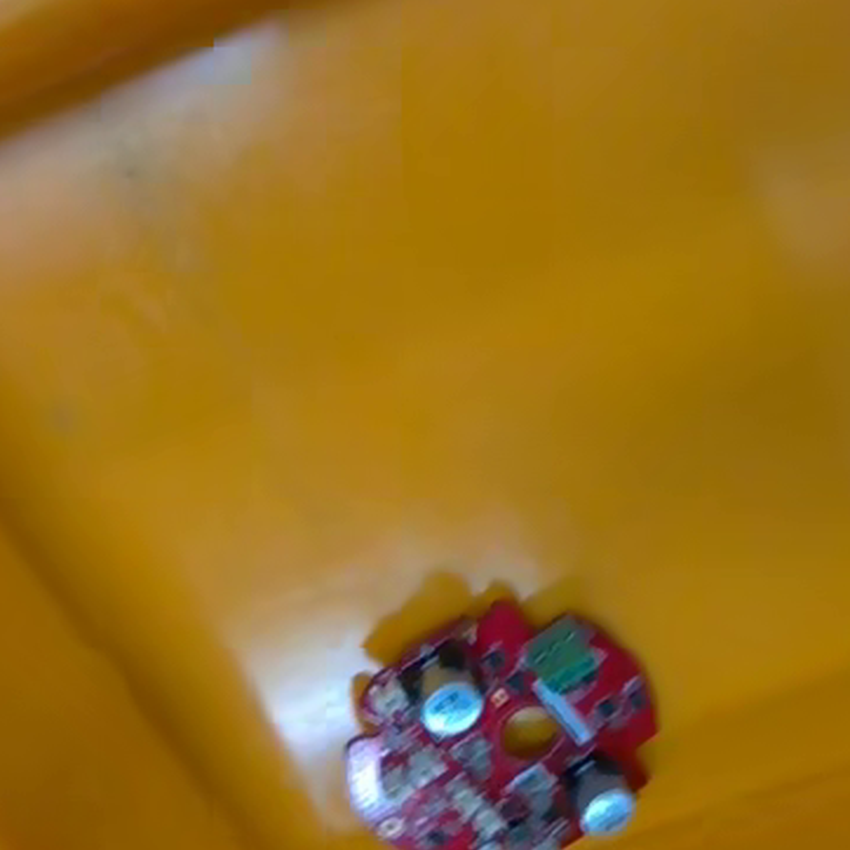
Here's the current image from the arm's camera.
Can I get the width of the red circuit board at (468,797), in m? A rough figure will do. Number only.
0.09
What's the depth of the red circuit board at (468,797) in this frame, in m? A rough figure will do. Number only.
0.27
